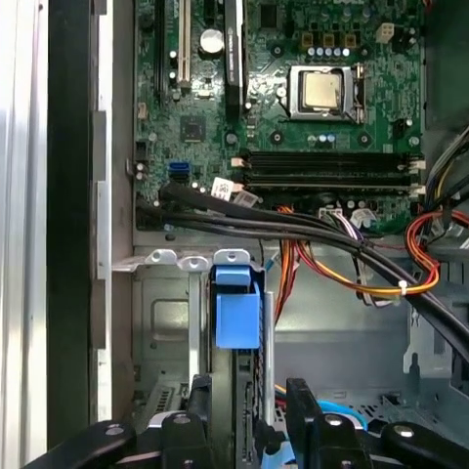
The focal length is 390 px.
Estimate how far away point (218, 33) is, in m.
0.326
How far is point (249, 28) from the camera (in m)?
0.333
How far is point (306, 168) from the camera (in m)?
0.325
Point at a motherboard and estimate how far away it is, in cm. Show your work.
Location: (274, 103)
Endpoints: (136, 116), (420, 116)
Apparent span = 420 − 136 = 284 px
Real span ≈ 24.6 cm
Depth = focal length × real span / apparent span = 390 × 24.6 / 284 = 33.8 cm
